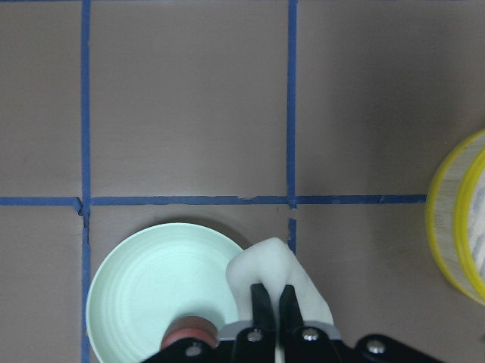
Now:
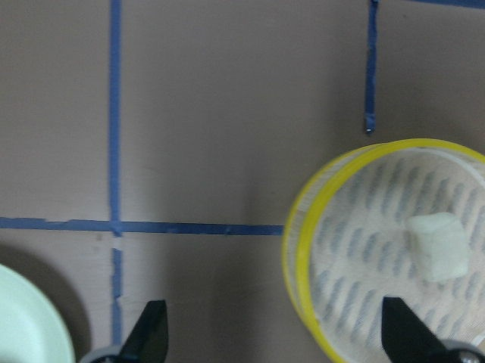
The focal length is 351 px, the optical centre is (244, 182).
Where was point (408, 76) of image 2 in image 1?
out of view
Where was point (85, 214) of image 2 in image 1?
[267, 191]
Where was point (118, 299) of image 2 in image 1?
hidden
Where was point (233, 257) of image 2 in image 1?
[385, 222]
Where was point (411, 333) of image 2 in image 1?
on the gripper
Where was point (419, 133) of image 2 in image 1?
out of view
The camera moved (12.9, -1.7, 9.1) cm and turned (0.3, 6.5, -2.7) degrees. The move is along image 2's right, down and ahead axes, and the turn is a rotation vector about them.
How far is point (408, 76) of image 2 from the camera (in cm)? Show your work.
Same point in image 1: out of view, so can't triangulate
Depth ≈ 35.2 cm
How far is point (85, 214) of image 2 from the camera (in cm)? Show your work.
Same point in image 1: (267, 191)
Lens distortion: small
Corrected for the turn = (267, 191) rotated by (-0.3, -6.5, 2.7) degrees = (227, 193)
Shift in x = 227 - 85 = 142 px
Pixels from centre = 227 - 244 = -17 px
Depth = (focal length * move right - pixels from centre * move ahead) / shift = (351 * 12.9 - (-17) * 9.1) / 142 = (4527.9 - (-154.7)) / 142 = 4682.6 / 142 = 33.0 cm
